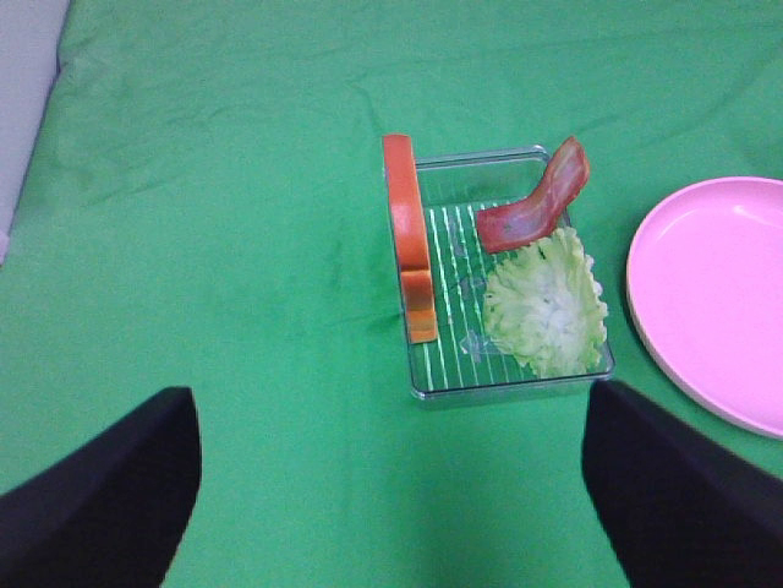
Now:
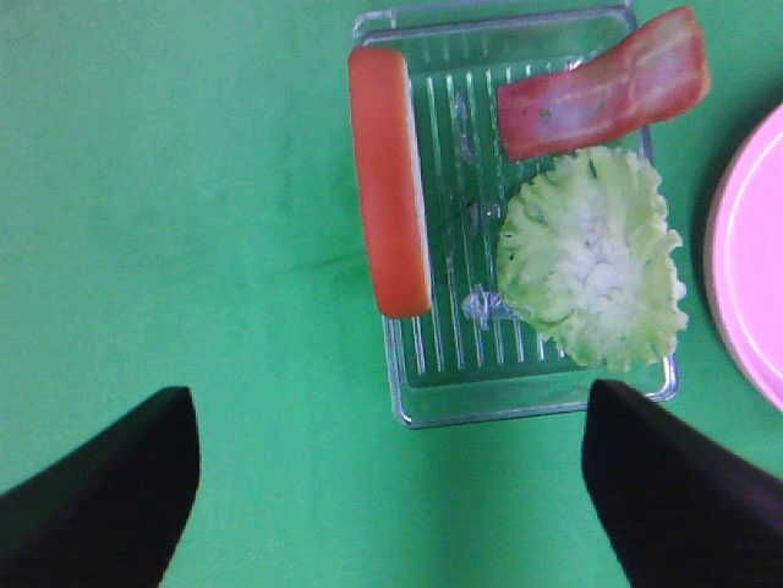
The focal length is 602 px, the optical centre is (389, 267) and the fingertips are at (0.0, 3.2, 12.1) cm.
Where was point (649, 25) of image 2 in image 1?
[555, 154]
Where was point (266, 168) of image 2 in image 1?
[323, 261]
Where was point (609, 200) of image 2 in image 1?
[554, 267]
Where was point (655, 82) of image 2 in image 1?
[563, 182]
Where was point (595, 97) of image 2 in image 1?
[537, 211]
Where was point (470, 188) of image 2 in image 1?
[461, 270]
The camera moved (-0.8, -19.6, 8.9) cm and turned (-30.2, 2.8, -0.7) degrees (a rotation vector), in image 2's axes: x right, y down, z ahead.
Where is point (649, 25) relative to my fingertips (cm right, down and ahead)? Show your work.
Same point in image 1: (555, 154)
Lens distortion: small
Without the rotation = (555, 154) rotated by (30.2, -2.8, 0.7) degrees = (571, -245)
Shift in y = -245 - 25 = -270 px
Pixels from centre = -245 - 267 = -512 px
Depth = (focal length · move down - pixels from centre · move ahead) / shift = (602 · (-19.6) - (-512) · 8.9) / (-270) = (-11799.2 - (-4556.8)) / (-270) = -7242.4 / (-270) = 26.8 cm
Right of the camera ≈ 11.4 cm
Down from the camera ≈ -10.6 cm
Offset = (right, down, depth) - fingertips = (11.4, -10.6, 26.8) - (0.0, 3.2, 12.1) = (11.4, -13.8, 14.7) cm
If I closed now, would that point be between the fingertips? no
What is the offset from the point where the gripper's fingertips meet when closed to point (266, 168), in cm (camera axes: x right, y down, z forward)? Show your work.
Same point in image 1: (323, 261)
Lens distortion: small
Without the rotation = (323, 261) rotated by (30.2, -2.8, 0.7) degrees = (281, -94)
Shift in y = -94 - 168 = -262 px
Pixels from centre = -94 - 267 = -361 px
Depth = (focal length · move down - pixels from centre · move ahead) / shift = (602 · (-19.6) - (-361) · 8.9) / (-262) = (-11799.2 - (-3212.9)) / (-262) = -8586.3 / (-262) = 32.8 cm
Right of the camera = (x - centre x) · depth / focal length = (266 - 389) · 32.8 / 602 = -6.7 cm
Down from the camera = (y - centre y) · depth / focal length = (168 - 267) · 32.8 / 602 = -5.4 cm
Offset = (right, down, depth) - fingertips = (-6.7, -5.4, 32.8) - (0.0, 3.2, 12.1) = (-6.7, -8.6, 20.7) cm
If I closed now, would that point be between the fingertips? no
